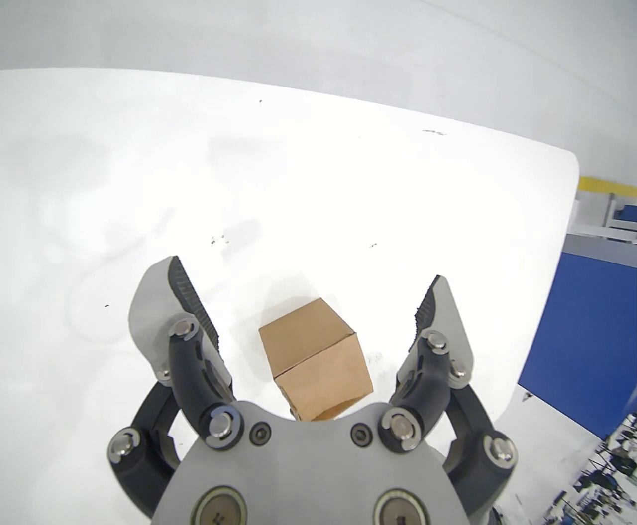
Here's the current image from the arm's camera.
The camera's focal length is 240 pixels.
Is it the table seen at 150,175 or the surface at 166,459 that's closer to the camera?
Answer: surface at 166,459
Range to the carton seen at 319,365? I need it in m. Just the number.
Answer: 0.206
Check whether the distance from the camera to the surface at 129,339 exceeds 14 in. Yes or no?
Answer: no
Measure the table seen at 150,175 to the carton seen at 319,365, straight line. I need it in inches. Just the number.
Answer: 8.5
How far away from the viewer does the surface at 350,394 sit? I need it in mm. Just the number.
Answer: 228
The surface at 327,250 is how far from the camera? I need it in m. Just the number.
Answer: 0.267
